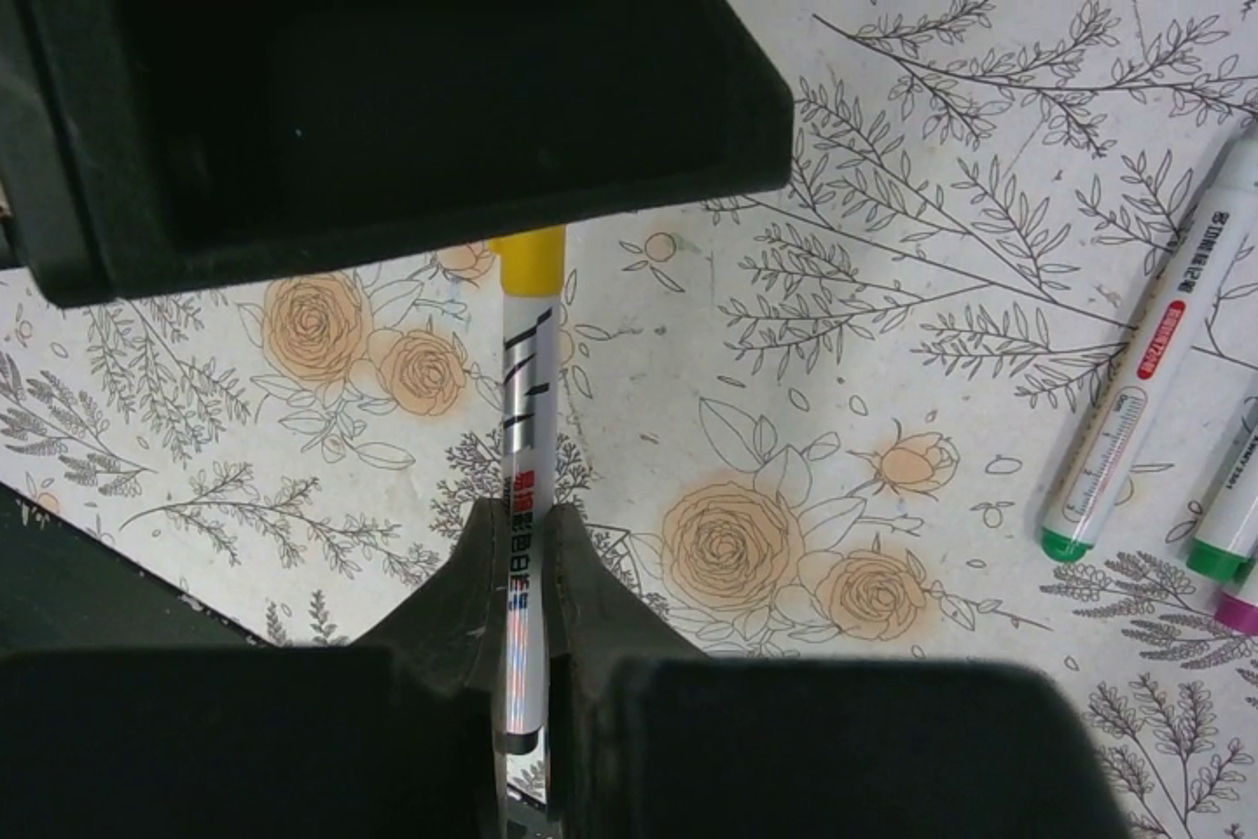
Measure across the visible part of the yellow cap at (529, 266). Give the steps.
Physical size ≈ 1.1 cm
Edge pixels: (500, 272), (564, 259)
Size in pixels = √((564 − 500)² + (272 − 259)²) = 65 px
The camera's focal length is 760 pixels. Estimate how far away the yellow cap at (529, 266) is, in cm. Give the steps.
Distance = focal length × physical size / size in pixels = 760 × 1.1 / 65 = 12.9 cm
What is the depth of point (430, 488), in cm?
24.3
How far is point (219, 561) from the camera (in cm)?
26.9
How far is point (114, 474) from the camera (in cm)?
27.6
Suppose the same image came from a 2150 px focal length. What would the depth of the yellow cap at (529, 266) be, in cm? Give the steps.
Distance = focal length × physical size / size in pixels = 2150 × 1.1 / 65 = 36.4 cm
